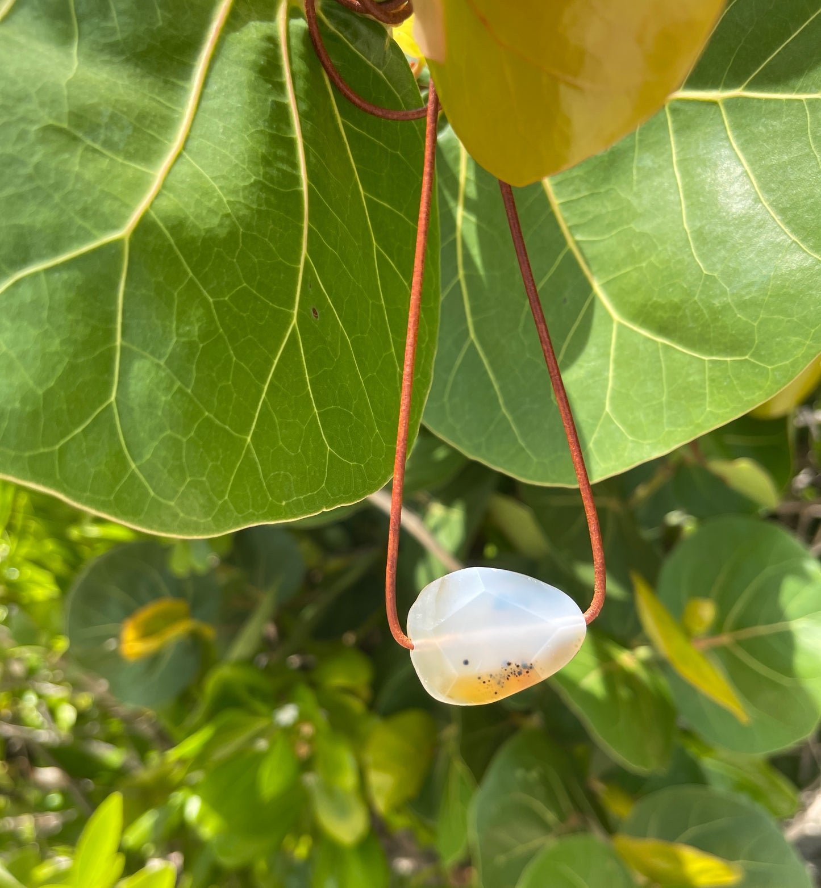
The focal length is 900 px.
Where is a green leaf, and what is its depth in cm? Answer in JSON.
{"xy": [119, 604], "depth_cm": 54.8}
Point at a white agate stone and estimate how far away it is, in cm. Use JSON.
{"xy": [491, 635], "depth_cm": 16.1}
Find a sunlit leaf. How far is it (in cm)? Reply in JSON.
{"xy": [683, 652], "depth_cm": 36.3}
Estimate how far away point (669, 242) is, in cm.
23.4
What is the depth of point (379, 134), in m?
0.220
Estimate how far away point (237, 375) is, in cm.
19.8
